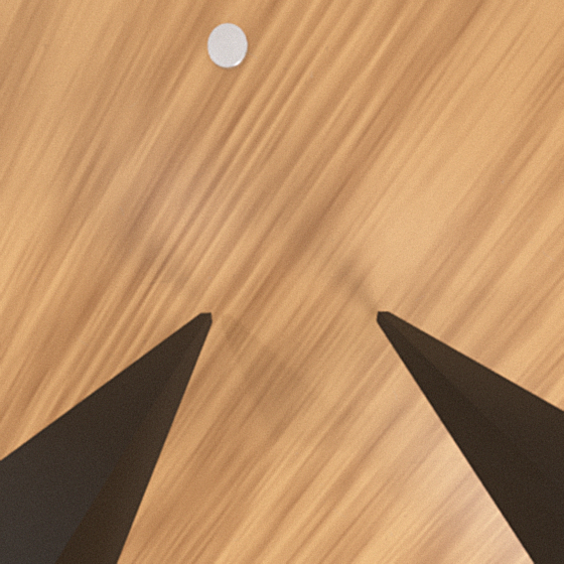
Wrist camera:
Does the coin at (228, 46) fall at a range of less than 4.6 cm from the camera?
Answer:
no
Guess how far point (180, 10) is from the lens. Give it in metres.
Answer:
0.117 m
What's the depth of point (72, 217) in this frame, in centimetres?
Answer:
13.0 cm
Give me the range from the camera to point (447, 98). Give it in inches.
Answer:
4.5 in
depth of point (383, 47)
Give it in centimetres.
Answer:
11.3 cm
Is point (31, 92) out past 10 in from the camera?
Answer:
no
